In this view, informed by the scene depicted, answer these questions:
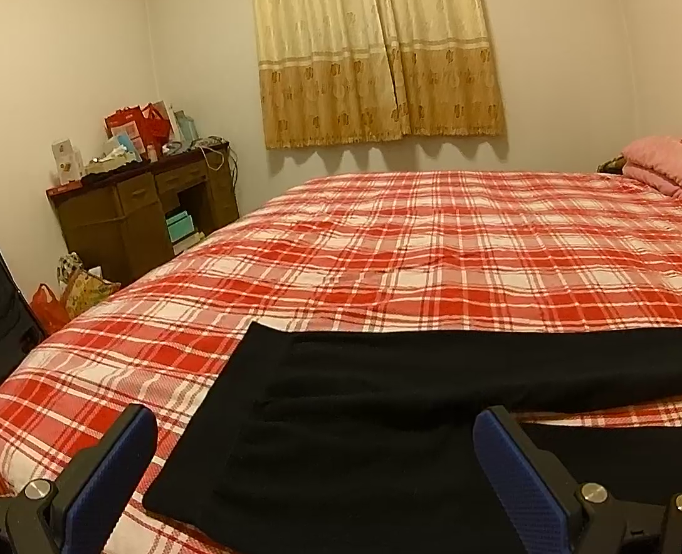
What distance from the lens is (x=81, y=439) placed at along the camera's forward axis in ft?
0.955

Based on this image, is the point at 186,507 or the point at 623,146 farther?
the point at 623,146

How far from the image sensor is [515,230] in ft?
2.470

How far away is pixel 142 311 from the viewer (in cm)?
52.1

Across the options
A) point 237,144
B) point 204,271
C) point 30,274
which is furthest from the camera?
point 237,144

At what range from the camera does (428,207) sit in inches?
38.08

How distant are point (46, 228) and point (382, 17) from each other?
2.252 m

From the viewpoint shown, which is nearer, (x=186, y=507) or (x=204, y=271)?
(x=186, y=507)

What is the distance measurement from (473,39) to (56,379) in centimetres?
240.3

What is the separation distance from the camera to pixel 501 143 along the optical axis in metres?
2.120

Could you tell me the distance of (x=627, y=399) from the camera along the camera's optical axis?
10.59 inches

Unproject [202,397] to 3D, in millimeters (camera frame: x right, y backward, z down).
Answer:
(-138, -356, 120)

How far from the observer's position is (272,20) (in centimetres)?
208.3

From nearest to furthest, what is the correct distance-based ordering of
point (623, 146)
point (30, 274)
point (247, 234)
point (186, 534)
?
point (186, 534), point (247, 234), point (30, 274), point (623, 146)

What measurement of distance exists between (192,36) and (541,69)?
2.351m

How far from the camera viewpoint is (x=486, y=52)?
6.122 ft

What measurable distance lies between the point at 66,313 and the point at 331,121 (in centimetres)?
187.8

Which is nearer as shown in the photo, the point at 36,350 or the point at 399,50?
the point at 36,350

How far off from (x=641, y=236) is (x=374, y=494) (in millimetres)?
803

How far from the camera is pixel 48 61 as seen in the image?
1.514 m

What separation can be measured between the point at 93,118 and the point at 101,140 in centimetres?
16.2

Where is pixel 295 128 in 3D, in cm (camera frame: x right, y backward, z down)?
(-28.1, -235.9, -96.1)

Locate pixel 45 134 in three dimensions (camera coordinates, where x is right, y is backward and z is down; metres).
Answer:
(-1.619, -1.578, -0.833)
